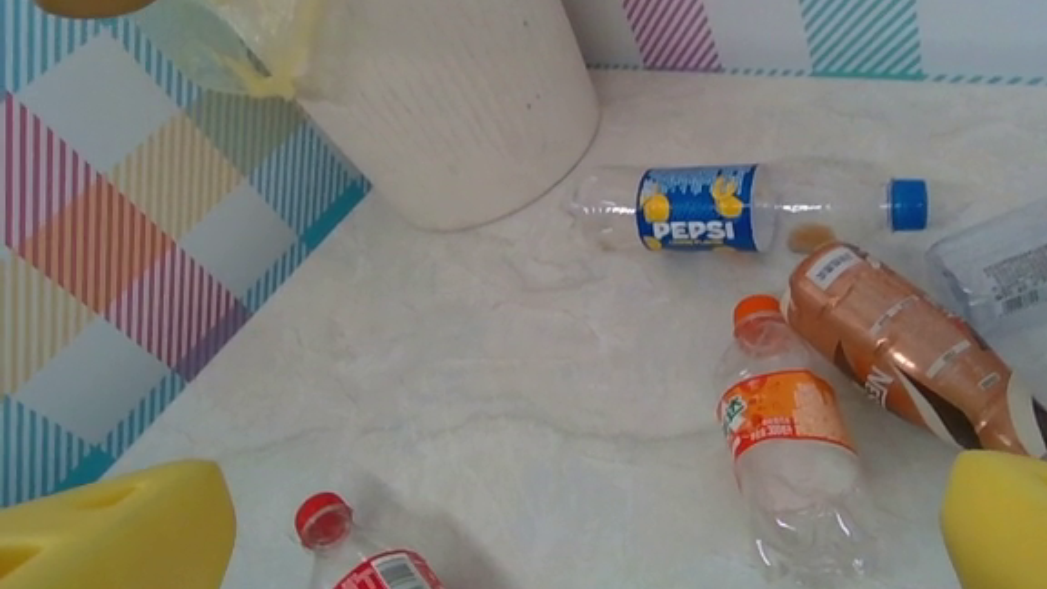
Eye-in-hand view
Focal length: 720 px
In standard pixel coordinates, does the Pepsi bottle seen at x=727, y=208 have a larger x-coordinate than the brown bottle seen at x=909, y=359? Answer: no
Sweeping your eyes across the image from left to right, which do you reach first, the Pepsi bottle seen at x=727, y=208 or the brown bottle seen at x=909, y=359? Answer: the Pepsi bottle
